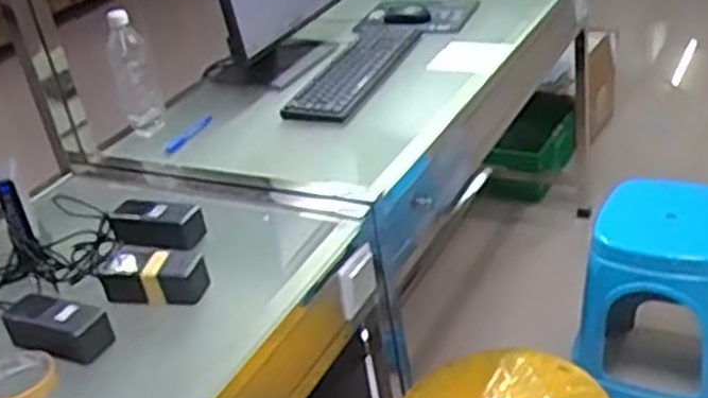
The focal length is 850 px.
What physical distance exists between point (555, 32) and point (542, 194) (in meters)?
0.774

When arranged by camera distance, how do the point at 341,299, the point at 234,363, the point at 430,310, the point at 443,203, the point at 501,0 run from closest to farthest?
the point at 234,363 → the point at 341,299 → the point at 443,203 → the point at 501,0 → the point at 430,310

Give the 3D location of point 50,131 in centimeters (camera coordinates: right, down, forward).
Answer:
(-49.5, -11.1, 141.4)

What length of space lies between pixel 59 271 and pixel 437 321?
109.1cm

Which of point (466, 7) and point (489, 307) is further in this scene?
point (489, 307)

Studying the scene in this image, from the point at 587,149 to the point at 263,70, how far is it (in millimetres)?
1159

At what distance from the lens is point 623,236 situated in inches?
60.90

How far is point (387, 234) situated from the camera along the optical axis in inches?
49.90

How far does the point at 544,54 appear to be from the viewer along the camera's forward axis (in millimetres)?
1774

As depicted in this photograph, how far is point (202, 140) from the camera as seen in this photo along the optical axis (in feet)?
4.774

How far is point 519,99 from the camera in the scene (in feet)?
5.512

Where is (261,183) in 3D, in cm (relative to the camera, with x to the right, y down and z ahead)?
(-14.3, -2.5, 133.1)

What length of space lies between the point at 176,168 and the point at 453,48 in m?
0.602

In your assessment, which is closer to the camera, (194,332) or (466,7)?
(194,332)

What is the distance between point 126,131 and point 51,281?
0.420 m

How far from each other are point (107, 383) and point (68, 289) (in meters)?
0.208

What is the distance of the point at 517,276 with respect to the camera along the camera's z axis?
2.159 meters

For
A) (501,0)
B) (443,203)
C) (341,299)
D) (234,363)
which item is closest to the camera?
(234,363)

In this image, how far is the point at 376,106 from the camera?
1.529m

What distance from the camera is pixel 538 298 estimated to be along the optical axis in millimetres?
2111

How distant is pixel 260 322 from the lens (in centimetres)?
103.1

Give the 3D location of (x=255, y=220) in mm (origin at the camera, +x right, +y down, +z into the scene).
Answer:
(-144, 31, 1258)
